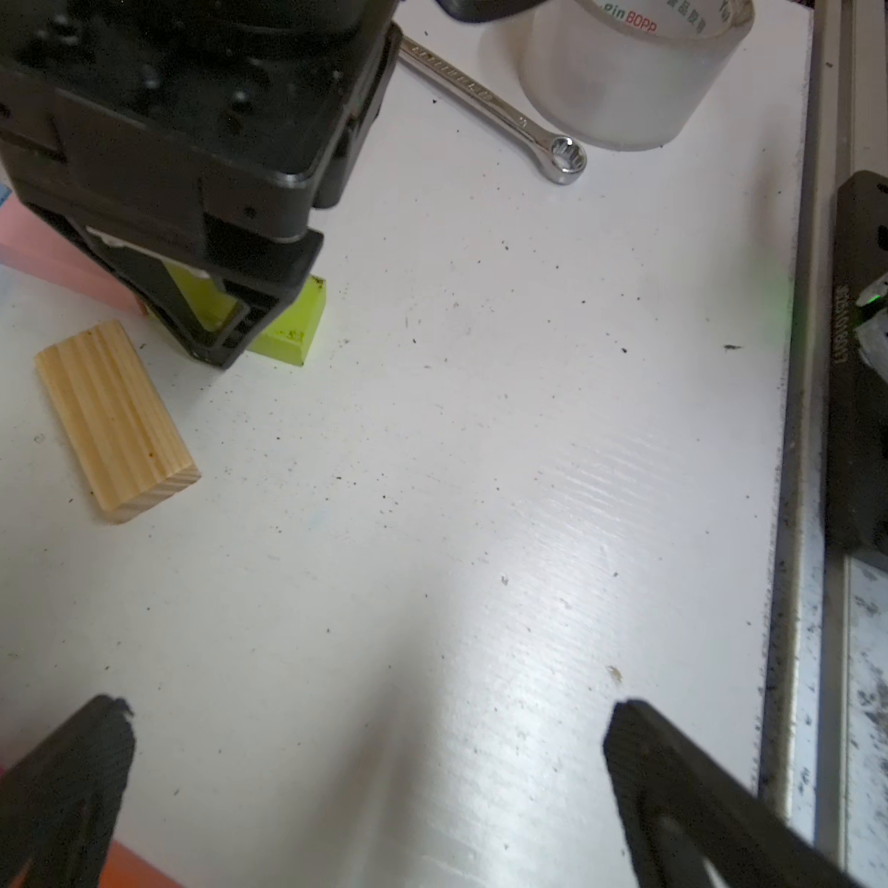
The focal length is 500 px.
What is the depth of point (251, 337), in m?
0.16
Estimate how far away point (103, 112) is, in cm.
8.3
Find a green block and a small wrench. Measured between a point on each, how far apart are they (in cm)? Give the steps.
Green block: pixel (288, 337), depth ≈ 17.6 cm
Small wrench: pixel (559, 155), depth ≈ 23.7 cm
Difference across the image ≈ 15.2 cm
Depth difference = 23.7 - 17.6 = 6.1 cm
Straight-line distance = sqrt(difference across the image^2 + depth difference^2) = sqrt(15.2^2 + 6.1^2) = 16.4 cm
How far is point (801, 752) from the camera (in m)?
0.16
